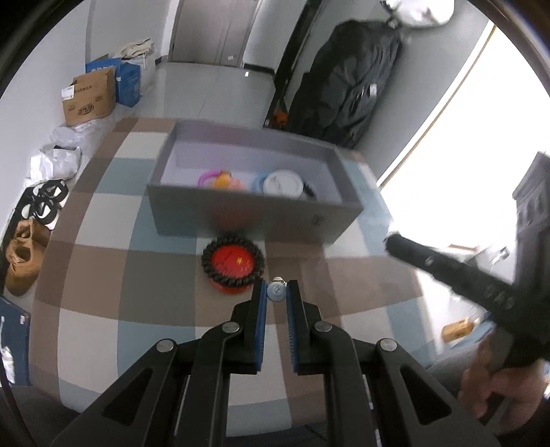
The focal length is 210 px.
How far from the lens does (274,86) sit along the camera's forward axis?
1.675 m

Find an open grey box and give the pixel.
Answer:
(193, 209)

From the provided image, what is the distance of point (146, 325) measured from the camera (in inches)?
5.01

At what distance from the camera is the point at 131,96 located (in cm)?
83.5

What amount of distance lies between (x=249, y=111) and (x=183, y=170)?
4.050ft

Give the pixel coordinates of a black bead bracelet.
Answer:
(233, 263)

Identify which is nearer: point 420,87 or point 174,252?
point 174,252

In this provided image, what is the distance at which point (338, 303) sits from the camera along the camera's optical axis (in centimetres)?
18.8

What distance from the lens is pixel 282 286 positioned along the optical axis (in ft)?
0.380

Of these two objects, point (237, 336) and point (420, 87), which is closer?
point (237, 336)

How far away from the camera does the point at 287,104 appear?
1.193 meters

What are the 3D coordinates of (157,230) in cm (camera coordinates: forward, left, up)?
(16.5, 10.1, 0.4)

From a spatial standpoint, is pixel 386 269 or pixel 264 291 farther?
pixel 386 269

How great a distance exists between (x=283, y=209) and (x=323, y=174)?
0.369 feet

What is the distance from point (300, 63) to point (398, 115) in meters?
0.982

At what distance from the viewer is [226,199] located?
0.147m

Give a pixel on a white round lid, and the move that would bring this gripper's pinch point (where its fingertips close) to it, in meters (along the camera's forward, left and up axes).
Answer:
[283, 183], offset (0.092, -0.010, 0.090)

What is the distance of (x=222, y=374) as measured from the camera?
0.056 meters

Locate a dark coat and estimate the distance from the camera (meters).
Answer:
(354,79), 0.357 meters

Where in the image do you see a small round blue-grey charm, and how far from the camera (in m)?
[275, 292], 0.116 m

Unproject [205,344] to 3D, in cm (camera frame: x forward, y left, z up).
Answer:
(6.6, 2.5, -3.9)

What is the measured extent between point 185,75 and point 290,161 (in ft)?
6.360
